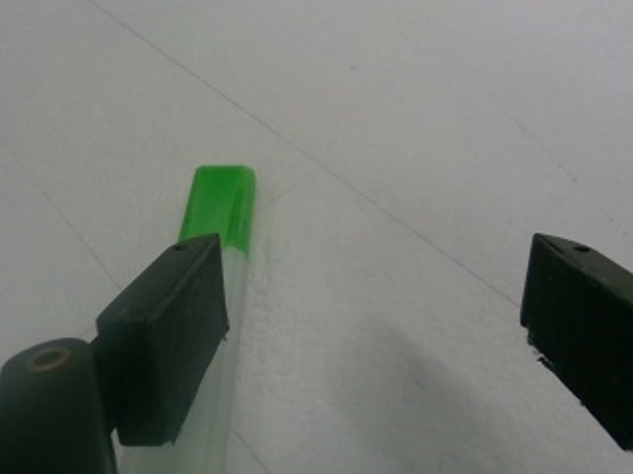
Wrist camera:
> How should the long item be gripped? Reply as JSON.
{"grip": "across its narrow width", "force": "gentle", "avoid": "pulling on the end piece"}
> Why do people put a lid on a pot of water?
A lid keeps heat in, so the water boils sooner.
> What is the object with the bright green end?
It is a long, narrow item with a pale, whitish body, possibly a marker or a similar capped object.
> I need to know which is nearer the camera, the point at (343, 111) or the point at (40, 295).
The point at (40, 295).
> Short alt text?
Green-tipped pale object between black gripper fingers
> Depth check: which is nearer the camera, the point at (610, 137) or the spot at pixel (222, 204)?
The spot at pixel (222, 204).
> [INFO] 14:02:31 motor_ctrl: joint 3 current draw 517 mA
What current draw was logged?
517 mA
